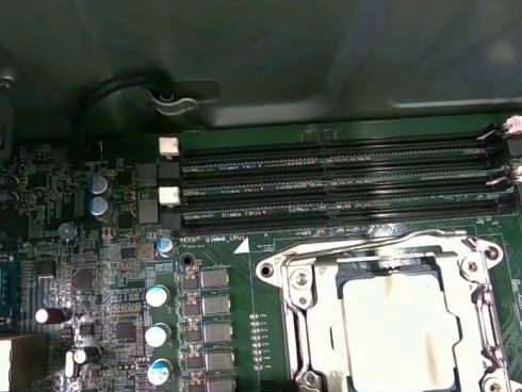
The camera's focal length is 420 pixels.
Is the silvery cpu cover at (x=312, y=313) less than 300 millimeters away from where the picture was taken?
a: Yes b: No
a

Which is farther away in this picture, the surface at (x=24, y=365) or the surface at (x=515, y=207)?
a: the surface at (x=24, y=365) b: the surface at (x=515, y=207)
b

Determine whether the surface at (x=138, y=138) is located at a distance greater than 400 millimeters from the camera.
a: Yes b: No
b

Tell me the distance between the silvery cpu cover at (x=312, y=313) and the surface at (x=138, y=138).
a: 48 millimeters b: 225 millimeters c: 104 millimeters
c

